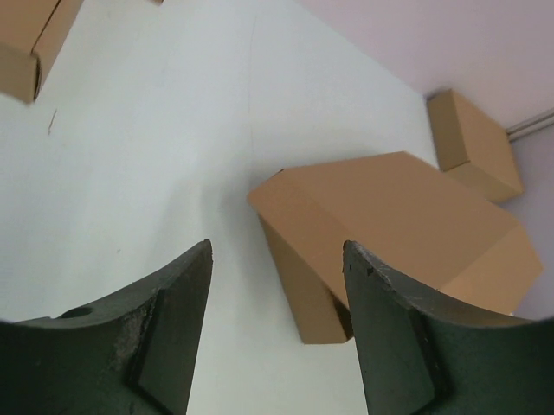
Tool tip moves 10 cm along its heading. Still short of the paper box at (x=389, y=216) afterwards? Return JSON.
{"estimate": true}
